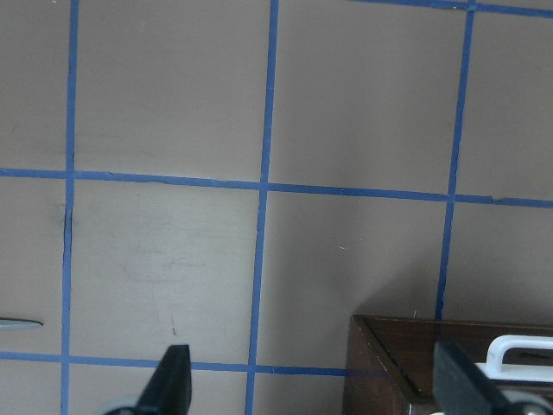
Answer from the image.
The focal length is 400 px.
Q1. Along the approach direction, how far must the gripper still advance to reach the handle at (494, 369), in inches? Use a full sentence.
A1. In the gripper's forward direction, the gap from the tips to the handle at (494, 369) measures 7.4 in.

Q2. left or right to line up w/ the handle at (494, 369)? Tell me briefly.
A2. The handle at (494, 369) is positioned to the gripper's right.

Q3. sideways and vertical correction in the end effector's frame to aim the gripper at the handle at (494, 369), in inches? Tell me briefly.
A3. Shift 7.2 in to the right and 4.2 in down.

